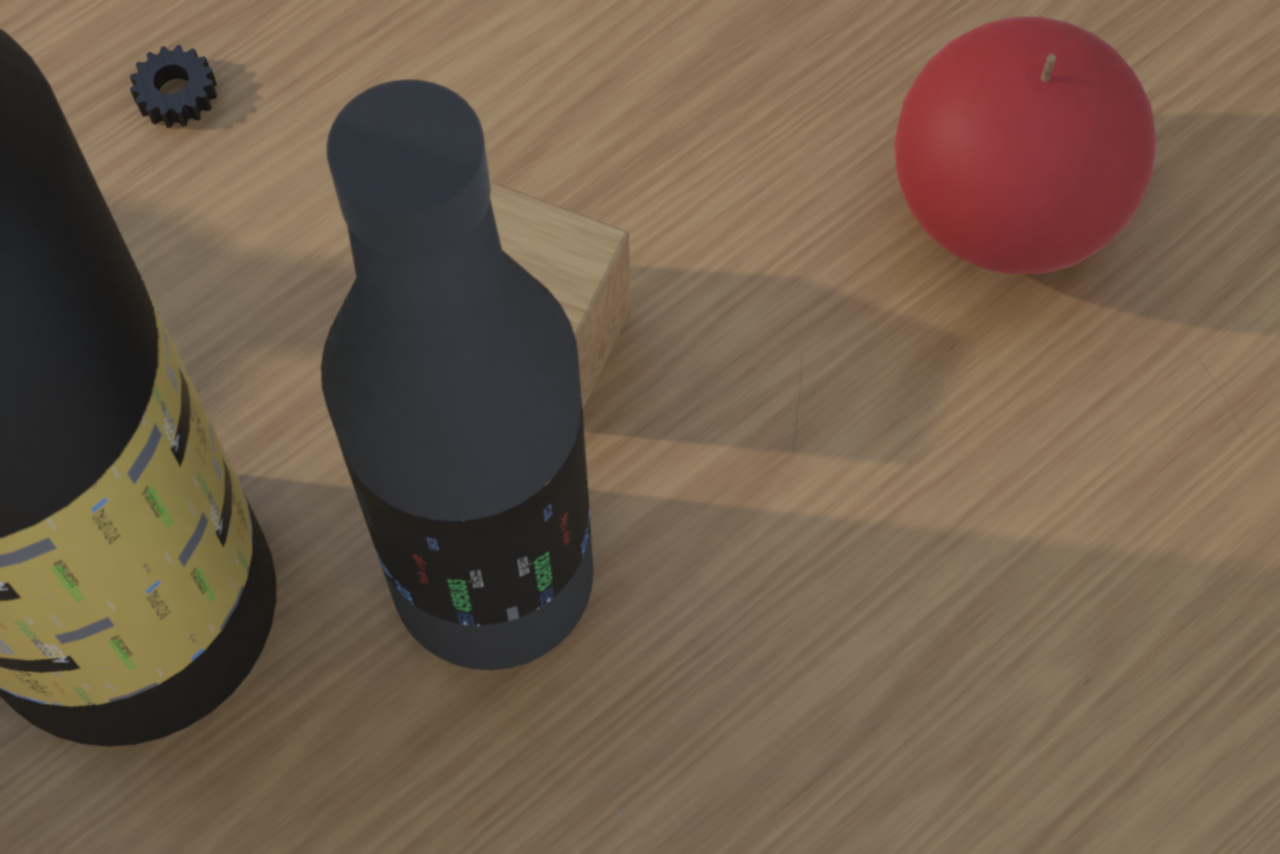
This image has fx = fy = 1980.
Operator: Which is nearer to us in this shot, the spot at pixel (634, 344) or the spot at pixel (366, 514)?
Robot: The spot at pixel (366, 514), it seems.
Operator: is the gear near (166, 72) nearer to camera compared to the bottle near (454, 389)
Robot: no
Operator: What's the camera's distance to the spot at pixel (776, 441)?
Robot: Depth: 60.4 cm.
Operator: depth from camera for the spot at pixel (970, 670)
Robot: Depth: 57.3 cm.
